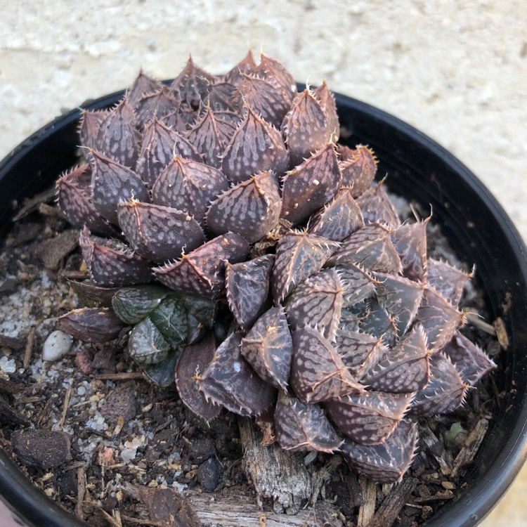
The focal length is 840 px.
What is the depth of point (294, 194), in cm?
16.9
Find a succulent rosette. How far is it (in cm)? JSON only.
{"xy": [264, 263], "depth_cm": 16.6}
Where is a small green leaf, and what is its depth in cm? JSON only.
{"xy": [137, 302], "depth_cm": 17.0}
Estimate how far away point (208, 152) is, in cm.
17.0
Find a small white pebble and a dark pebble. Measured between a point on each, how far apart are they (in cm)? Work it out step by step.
Small white pebble: at (56, 346), depth: about 19.4 cm
Dark pebble: at (41, 447), depth: about 17.6 cm
Difference across the image: about 2.0 cm
Depth difference = 19.4 - 17.6 = 1.8 cm
Distance = sqrt(difference across the image^2 + depth difference^2) = sqrt(2.0^2 + 1.8^2) = 2.7 cm
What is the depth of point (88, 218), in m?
0.179
